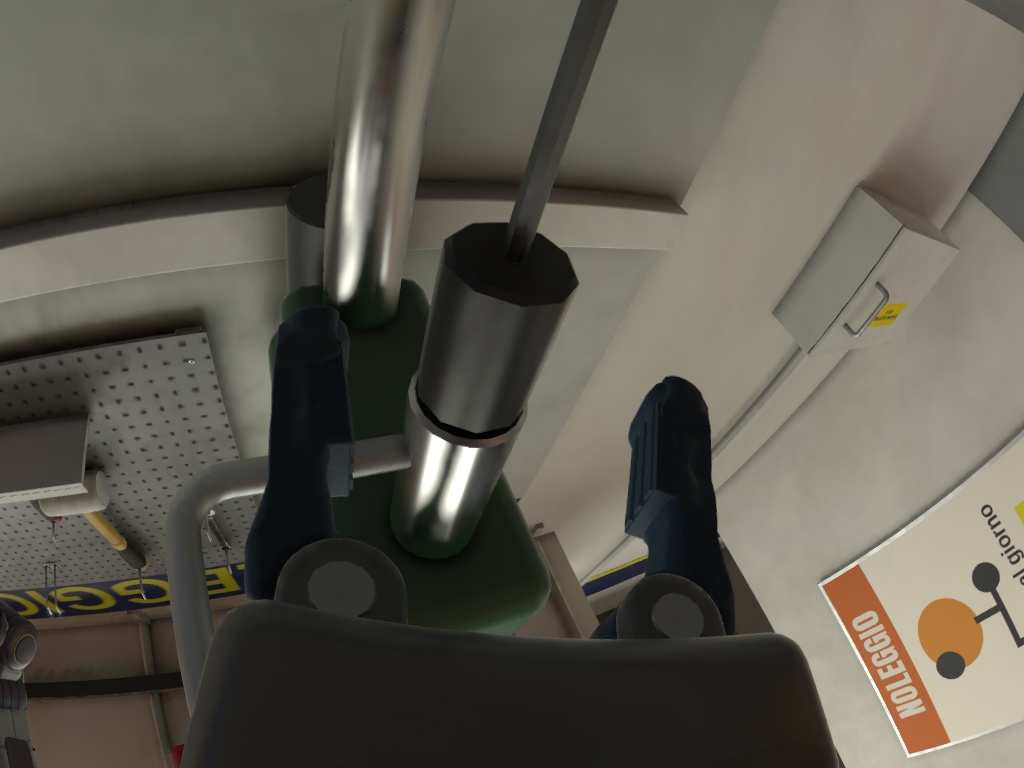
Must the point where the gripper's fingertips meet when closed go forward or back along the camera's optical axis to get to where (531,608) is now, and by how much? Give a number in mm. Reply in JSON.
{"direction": "forward", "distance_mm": 128}

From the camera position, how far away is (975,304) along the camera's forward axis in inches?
41.96

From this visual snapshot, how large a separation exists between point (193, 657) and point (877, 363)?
190.0cm

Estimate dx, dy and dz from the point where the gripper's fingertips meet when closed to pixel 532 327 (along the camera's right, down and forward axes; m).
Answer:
(0.009, -0.013, 0.010)

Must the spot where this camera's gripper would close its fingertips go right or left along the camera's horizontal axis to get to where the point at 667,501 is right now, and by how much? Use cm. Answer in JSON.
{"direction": "right", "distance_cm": 3.4}

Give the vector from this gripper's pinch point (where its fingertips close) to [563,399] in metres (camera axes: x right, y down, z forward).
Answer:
(0.096, 0.030, 0.781)

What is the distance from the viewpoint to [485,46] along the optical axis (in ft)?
1.233

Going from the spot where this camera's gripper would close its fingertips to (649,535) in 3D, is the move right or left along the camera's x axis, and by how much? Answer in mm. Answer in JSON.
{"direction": "right", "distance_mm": 32}

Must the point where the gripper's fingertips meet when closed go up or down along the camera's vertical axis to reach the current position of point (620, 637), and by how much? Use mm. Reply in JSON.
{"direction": "down", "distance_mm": 40}

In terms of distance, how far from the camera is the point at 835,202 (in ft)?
2.640

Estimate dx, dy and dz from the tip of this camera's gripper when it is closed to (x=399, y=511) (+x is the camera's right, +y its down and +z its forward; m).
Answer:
(-0.048, 0.060, 0.097)

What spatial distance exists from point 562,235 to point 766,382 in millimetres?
1100

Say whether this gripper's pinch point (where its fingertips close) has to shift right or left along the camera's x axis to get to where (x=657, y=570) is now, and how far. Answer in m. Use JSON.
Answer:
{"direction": "right", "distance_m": 0.030}

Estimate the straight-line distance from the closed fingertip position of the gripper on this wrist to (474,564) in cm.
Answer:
15.9

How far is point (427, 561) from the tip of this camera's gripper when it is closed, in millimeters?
157

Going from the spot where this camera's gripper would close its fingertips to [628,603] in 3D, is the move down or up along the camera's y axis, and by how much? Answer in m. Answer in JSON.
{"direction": "down", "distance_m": 0.035}

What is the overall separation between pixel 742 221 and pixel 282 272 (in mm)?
695

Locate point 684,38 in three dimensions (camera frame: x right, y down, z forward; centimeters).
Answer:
(18.4, -36.8, 42.6)

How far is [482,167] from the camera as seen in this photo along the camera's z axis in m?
0.479

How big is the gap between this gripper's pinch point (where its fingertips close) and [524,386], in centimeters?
3.2
